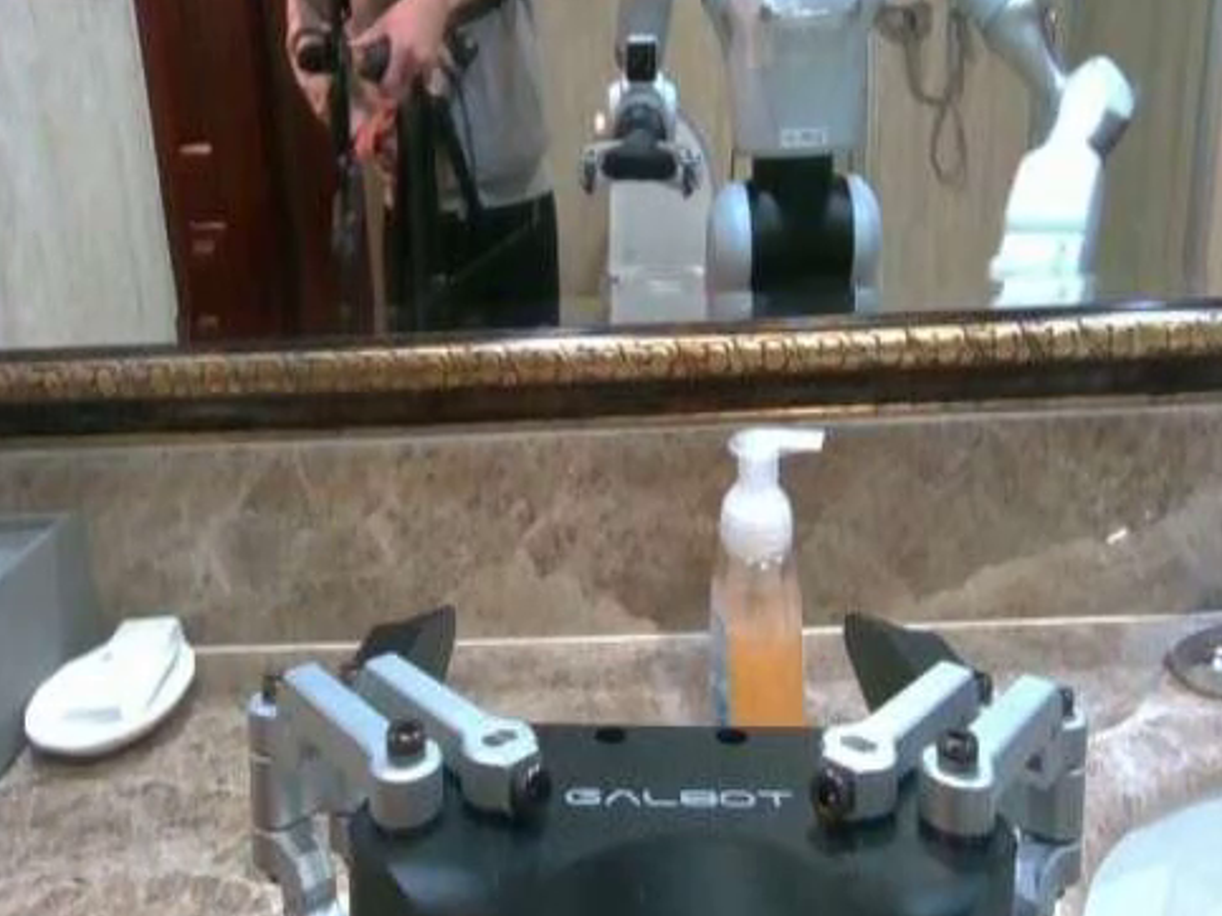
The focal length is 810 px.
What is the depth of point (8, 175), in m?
0.731
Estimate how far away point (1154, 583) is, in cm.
47.9
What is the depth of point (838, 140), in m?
0.984
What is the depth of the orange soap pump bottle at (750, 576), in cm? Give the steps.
True size ≈ 3.9 cm
Edges: (715, 574), (795, 580)
Apparent size = √((795 − 715)² + (580 − 574)²) = 80 px
Distance from the camera = focal length × true size / apparent size = 810 × 3.9 / 80 = 39.5 cm
